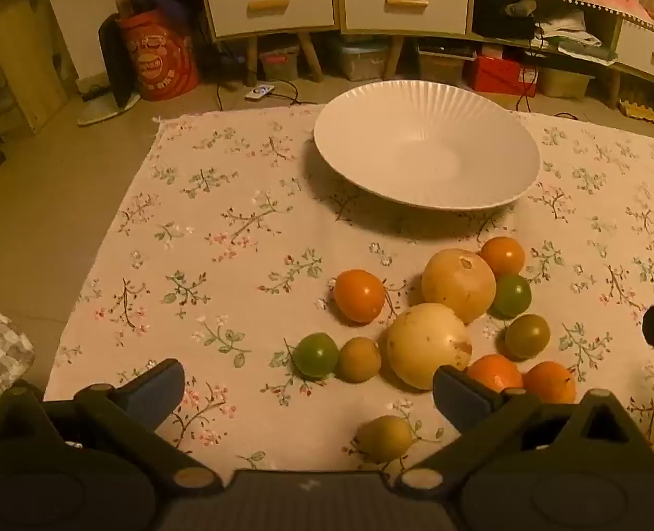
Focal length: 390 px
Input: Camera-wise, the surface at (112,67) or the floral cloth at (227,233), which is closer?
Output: the floral cloth at (227,233)
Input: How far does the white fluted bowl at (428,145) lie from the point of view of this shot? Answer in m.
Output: 0.376 meters
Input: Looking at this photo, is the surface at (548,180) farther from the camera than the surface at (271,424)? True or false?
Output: true
